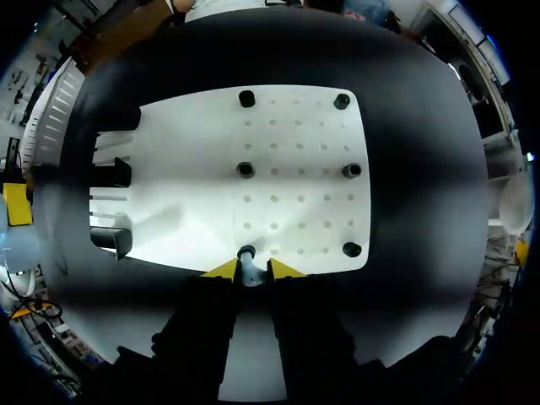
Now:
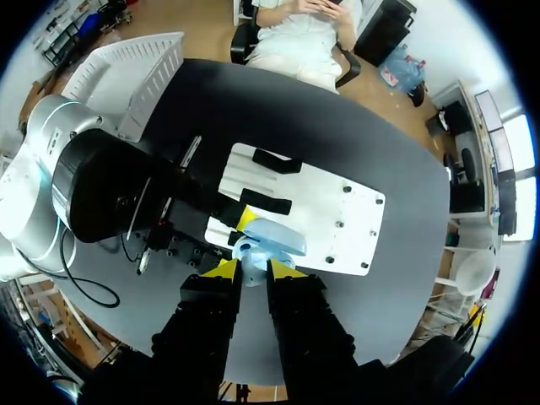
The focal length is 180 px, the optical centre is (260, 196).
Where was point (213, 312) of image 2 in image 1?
on the gripper
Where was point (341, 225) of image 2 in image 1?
[245, 171]
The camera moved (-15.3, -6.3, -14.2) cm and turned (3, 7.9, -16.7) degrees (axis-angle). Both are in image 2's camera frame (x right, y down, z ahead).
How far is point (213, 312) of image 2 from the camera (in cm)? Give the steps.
In image 1: it moves with the camera, so can't triangulate
Estimated depth ≈ 6.5 cm
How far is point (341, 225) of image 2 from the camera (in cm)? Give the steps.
In image 1: (245, 171)
Lens distortion: too large to triangulate
Estimated depth ≈ 26.5 cm
